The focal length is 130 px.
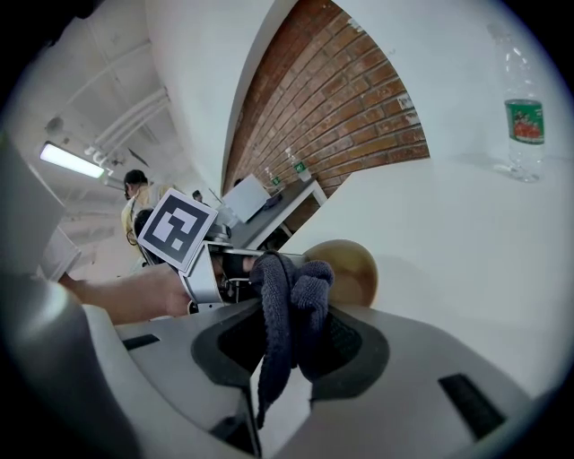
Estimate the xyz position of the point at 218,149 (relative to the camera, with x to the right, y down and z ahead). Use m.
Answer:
(-0.774, -0.874, 1.235)

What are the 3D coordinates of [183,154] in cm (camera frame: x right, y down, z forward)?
(-315.8, -223.9, 308.7)

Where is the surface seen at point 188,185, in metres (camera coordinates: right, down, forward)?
(-3.199, -1.424, 3.578)

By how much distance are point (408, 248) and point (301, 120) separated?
73.0 centimetres

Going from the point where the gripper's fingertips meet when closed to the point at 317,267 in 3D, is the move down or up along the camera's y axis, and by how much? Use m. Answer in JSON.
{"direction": "up", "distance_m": 0.025}

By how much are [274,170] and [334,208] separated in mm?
926

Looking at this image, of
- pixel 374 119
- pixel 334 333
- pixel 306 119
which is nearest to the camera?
pixel 334 333

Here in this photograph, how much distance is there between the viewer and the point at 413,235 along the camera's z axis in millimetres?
145

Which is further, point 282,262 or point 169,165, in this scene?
point 169,165

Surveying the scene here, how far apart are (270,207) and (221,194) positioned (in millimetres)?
3358

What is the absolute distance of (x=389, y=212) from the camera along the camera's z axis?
7.93 inches

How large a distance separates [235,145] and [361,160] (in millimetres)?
1264

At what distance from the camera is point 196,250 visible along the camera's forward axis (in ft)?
0.323

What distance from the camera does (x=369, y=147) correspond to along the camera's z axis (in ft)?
1.516

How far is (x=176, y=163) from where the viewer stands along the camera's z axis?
3138 millimetres

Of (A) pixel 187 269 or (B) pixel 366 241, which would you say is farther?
(B) pixel 366 241

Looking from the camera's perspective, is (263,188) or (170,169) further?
(170,169)

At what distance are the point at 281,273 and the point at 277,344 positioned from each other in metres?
0.047

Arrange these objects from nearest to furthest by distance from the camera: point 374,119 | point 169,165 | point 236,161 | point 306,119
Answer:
point 374,119, point 306,119, point 236,161, point 169,165

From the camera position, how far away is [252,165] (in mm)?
1304

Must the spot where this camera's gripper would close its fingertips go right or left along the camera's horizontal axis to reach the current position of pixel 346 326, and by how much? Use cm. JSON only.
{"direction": "right", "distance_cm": 3.8}

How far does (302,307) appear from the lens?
0.258 ft

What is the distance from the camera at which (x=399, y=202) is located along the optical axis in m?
0.201

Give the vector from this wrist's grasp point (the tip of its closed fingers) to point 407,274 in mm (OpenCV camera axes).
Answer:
(139, -3, 14)

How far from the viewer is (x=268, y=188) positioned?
1430 millimetres

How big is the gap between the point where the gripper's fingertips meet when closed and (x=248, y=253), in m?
0.050

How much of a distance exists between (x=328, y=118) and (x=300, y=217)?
101.0 centimetres
